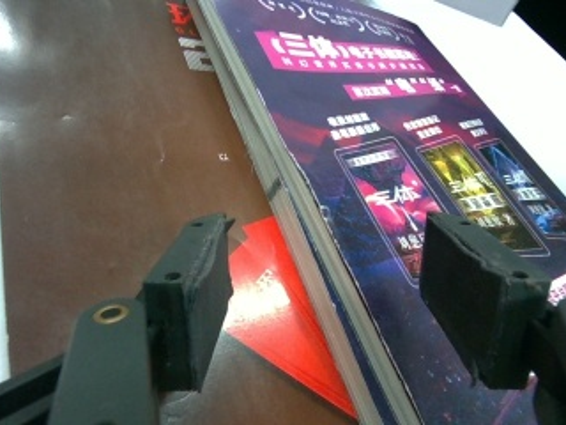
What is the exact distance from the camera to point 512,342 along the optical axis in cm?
6.6

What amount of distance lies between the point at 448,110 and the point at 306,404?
6.49 inches

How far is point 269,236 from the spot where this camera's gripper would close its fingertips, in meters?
0.020

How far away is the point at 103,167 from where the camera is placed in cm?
11.5

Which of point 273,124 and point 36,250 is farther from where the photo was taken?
point 273,124

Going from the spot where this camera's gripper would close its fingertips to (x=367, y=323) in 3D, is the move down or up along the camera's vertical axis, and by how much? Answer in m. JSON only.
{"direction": "down", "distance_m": 0.022}

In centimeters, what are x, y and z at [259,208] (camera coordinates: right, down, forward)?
(-0.8, -0.1, 12.9)

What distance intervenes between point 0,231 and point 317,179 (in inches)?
3.37

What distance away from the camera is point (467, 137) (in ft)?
0.622

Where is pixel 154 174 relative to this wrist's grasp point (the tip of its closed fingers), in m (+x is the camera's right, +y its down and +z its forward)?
(-0.053, -0.019, 0.007)

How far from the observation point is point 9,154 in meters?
0.104

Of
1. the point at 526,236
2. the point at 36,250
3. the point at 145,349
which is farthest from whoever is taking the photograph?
the point at 526,236

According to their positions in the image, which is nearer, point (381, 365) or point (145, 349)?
point (145, 349)

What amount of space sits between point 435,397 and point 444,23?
31.1 centimetres

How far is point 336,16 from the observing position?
20.9 centimetres

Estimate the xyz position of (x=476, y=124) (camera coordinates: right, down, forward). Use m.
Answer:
(0.104, -0.047, 0.202)

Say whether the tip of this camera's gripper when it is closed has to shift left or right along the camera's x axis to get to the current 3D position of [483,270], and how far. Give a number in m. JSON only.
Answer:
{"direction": "right", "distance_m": 0.024}

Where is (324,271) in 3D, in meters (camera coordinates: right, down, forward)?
(0.012, 0.017, 0.111)

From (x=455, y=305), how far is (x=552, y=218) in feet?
0.432

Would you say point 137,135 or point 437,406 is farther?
point 137,135

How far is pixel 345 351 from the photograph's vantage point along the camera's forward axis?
102 mm

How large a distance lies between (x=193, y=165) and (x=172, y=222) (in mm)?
24

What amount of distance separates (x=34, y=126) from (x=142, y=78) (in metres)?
0.044

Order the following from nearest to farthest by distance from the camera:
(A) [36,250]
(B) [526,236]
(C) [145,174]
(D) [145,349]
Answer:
(D) [145,349], (A) [36,250], (C) [145,174], (B) [526,236]

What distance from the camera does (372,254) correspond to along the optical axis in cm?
11.6

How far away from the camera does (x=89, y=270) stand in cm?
9.6

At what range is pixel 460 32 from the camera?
31.5 centimetres
